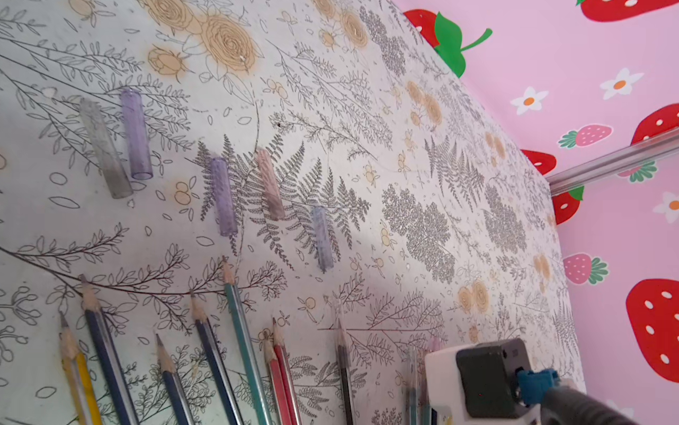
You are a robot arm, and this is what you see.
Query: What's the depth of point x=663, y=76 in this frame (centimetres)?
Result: Roughly 55.9 centimetres.
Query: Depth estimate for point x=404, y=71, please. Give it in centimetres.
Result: It's about 44.1 centimetres away.
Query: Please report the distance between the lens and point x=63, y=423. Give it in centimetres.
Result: Roughly 15.1 centimetres from the viewpoint.
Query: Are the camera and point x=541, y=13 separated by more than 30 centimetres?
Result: yes
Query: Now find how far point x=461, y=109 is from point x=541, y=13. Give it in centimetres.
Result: About 16.2 centimetres.
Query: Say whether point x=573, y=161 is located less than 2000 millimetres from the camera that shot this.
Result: yes
